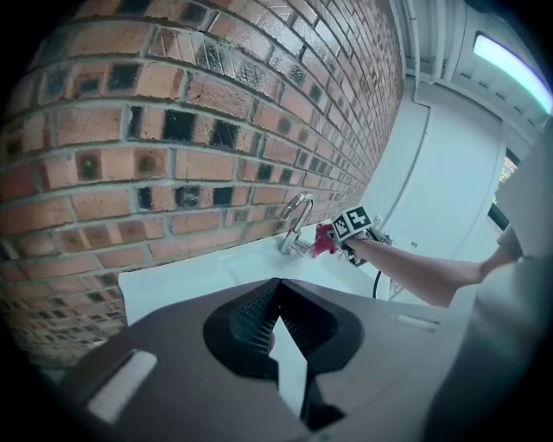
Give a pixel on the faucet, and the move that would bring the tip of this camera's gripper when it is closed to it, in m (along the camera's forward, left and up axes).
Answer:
[288,243], offset (0.351, -0.029, -0.033)

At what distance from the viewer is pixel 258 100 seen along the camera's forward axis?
0.192 meters

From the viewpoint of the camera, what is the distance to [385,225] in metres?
1.231

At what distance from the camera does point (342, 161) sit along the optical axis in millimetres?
549

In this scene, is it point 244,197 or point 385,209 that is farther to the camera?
point 385,209

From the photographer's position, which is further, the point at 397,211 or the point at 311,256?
the point at 397,211

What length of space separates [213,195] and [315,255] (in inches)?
17.60

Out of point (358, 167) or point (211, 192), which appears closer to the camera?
point (211, 192)

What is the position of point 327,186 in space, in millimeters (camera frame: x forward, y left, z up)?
(583, -231, 152)

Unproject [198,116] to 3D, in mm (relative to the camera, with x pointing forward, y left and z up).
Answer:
(151, 122, 157)

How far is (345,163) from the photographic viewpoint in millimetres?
581

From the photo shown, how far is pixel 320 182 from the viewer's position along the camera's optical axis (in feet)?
1.706

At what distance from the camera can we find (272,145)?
273mm

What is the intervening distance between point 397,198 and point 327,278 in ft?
4.412

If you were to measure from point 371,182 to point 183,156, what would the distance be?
1699 mm

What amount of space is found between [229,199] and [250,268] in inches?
8.34

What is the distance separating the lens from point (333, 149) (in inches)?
17.49

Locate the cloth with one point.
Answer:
[323, 239]

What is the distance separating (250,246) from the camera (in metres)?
0.415
